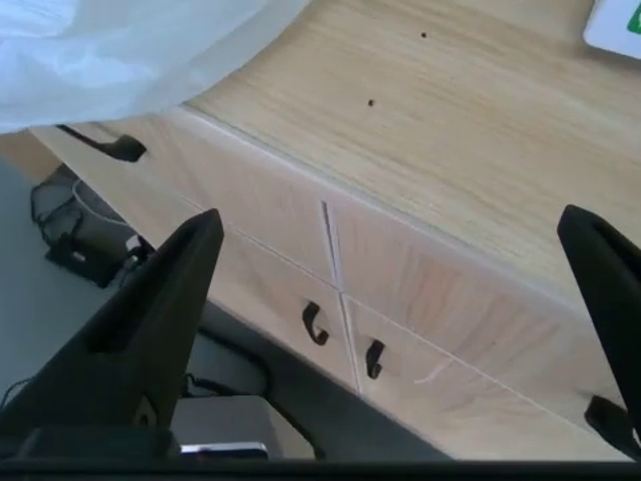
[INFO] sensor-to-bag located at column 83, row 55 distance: 17 centimetres
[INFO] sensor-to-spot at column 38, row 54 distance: 17 centimetres
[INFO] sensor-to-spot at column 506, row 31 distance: 23 centimetres
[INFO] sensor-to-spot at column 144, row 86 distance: 18 centimetres
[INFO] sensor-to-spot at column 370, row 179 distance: 20 centimetres
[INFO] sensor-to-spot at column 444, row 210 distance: 19 centimetres
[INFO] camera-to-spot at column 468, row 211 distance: 19 centimetres
